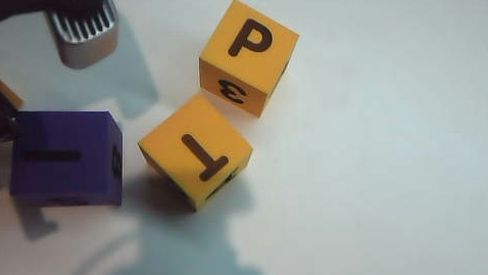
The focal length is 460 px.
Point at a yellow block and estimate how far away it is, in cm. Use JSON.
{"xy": [247, 53], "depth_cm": 30.7}
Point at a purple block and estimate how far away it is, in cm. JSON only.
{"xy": [65, 152], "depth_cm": 27.0}
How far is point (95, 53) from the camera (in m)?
0.182
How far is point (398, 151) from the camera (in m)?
0.370
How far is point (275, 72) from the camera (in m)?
0.308
